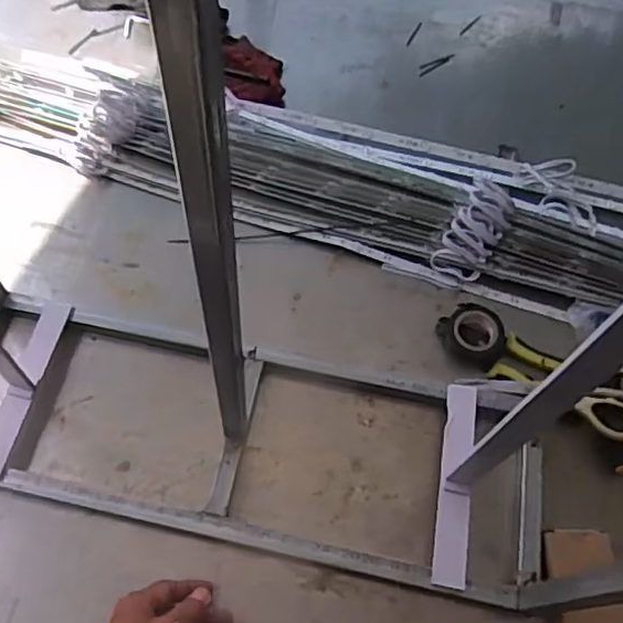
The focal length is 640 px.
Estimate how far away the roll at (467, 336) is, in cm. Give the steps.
Edge pixels: (436, 334), (506, 334)
Actual size ~ 7.6 cm
Size in pixels = 506 - 436 = 70 px
Distance = focal length * actual size / size in pixels = 640 * 7.6 / 70 = 69.5 cm
